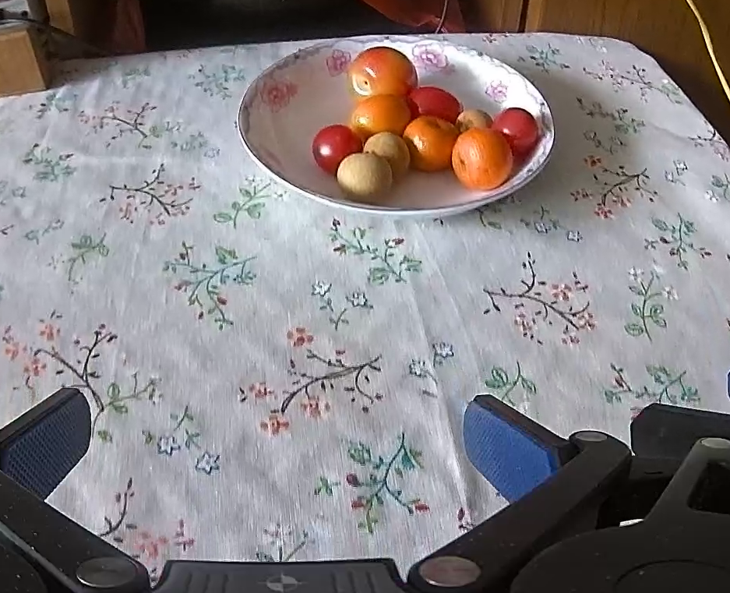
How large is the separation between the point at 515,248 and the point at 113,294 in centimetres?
20.1

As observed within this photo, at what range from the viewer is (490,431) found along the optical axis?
13.0 centimetres

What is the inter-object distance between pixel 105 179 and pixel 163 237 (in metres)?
0.07

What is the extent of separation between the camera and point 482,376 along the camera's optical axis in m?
0.24

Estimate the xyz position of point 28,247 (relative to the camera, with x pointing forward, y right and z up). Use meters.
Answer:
(0.276, -0.180, 0.025)

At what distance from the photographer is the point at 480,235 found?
0.30 metres

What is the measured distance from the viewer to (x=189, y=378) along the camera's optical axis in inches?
9.37

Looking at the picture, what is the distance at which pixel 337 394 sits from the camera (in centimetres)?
23.9

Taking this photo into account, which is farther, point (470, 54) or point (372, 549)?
point (470, 54)

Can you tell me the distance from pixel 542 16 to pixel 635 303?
28.8 cm

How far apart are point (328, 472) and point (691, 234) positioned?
0.24 meters

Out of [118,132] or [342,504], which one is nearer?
[342,504]

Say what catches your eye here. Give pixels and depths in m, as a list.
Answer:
- table (206, 301): 0.265 m
- fruits (428, 129): 0.304 m
- bowl (268, 145): 0.310 m

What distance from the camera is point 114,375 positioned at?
9.25 inches

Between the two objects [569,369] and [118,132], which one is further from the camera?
[118,132]

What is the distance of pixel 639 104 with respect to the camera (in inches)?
14.86

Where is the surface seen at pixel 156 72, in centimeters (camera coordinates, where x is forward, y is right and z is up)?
(40.8, -15.9, 17.5)

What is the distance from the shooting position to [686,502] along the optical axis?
7.4cm
